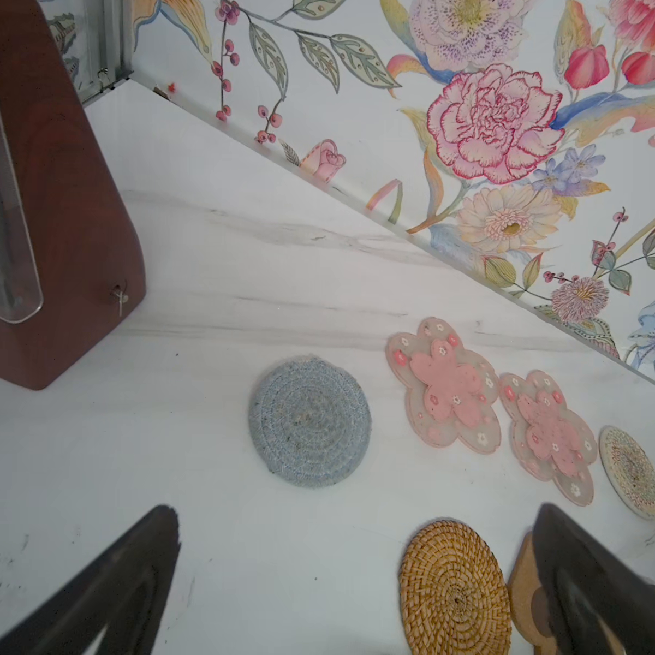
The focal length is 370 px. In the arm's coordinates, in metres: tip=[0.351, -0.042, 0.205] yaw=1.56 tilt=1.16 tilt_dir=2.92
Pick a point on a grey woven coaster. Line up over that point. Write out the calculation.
Grey woven coaster: pixel (308, 412)
Spot straight below the gripper: (221, 582)
Gap right in the image ≈ 0.048 m
Gap up in the image ≈ 0.113 m
Image right, in the arm's axes = (cos(yaw), sin(yaw)) = (cos(1.56), sin(1.56)) = (0.011, 1.000)
Image up, in the arm's axes = (-sin(yaw), cos(yaw)) = (-1.000, 0.011)
Move = gap right × image right + gap up × image up = 0.048 × (0.011, 1.000) + 0.113 × (-1.000, 0.011) = (-0.112, 0.049) m
Goal = tip + move = (0.351, -0.042) + (-0.112, 0.049) = (0.239, 0.007) m
Length of the move = √((-0.112)² + 0.049²) = 0.122 m
Already lined up (within 0.02 m)? 0.122 ≥ 0.02, so no
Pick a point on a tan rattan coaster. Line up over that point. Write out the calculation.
Tan rattan coaster: pixel (454, 590)
Spot straight below the gripper: (221, 582)
Gap right in the image ≈ 0.181 m
Gap up in the image ≈ -0.002 m
Image right, in the arm's axes = (cos(yaw), sin(yaw)) = (cos(1.56), sin(1.56)) = (0.011, 1.000)
Image up, in the arm's axes = (-sin(yaw), cos(yaw)) = (-1.000, 0.011)
Move = gap right × image right + gap up × image up = 0.181 × (0.011, 1.000) + (-0.002) × (-1.000, 0.011) = (0.004, 0.181) m
Goal = tip + move = (0.351, -0.042) + (0.004, 0.181) = (0.355, 0.139) m
Length of the move = √(0.004² + 0.181²) = 0.181 m
Already lined up (within 0.02 m)? 0.181 ≥ 0.02, so no
